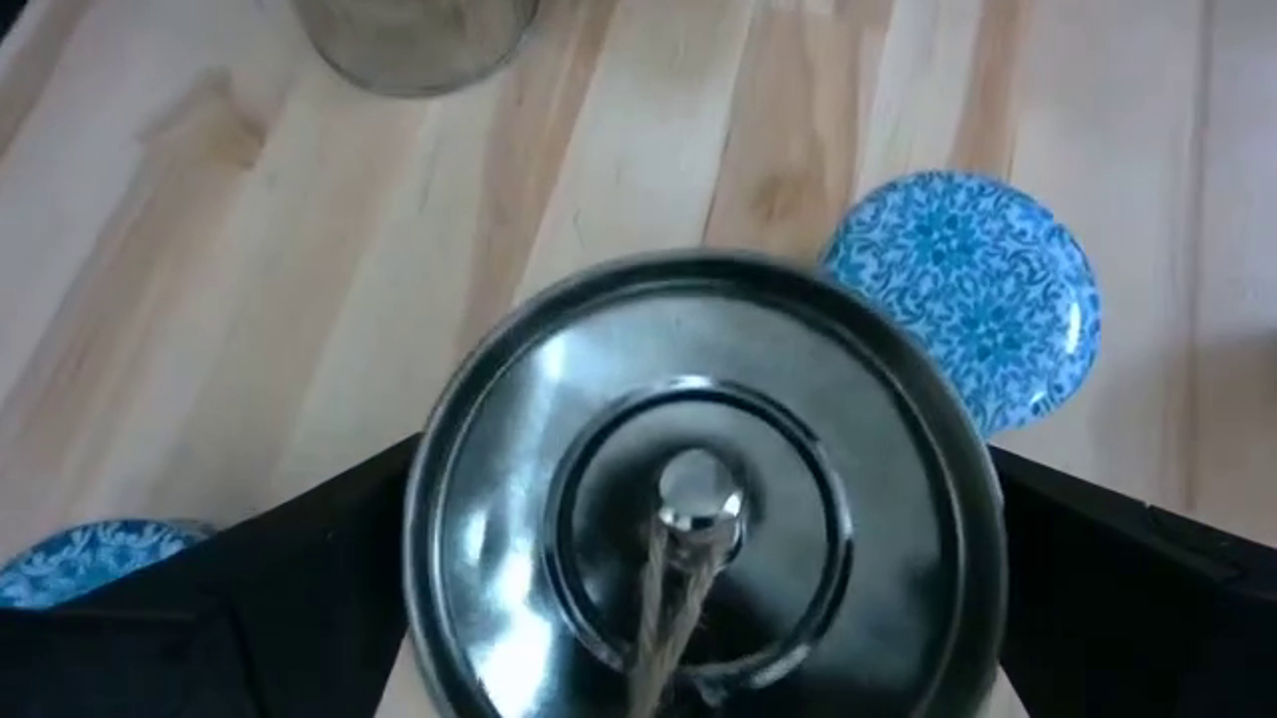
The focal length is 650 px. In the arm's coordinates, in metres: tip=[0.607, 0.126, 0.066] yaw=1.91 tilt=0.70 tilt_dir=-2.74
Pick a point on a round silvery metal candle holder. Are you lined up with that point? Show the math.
Round silvery metal candle holder: at (697, 497)
Spot straight below the gripper: (698, 466)
Offset right in the image ≈ -0.002 m
Offset up in the image ≈ -0.009 m
Image right, in the arm's axes = (cos(yaw), sin(yaw)) = (cos(1.91), sin(1.91)) = (-0.333, 0.943)
Image up, in the arm's axes = (-sin(yaw), cos(yaw)) = (-0.943, -0.333)
Move = offset right × image right + offset up × image up = -0.002 × (-0.333, 0.943) + (-0.009) × (-0.943, -0.333) = (0.009, 0.001) m
Goal = tip + move = (0.607, 0.126) + (0.009, 0.001) = (0.616, 0.127) m
Length of the move = √(0.009² + 0.001²) = 0.009 m
Lined up (within 0.02 m)? 0.009 < 0.02, so yes
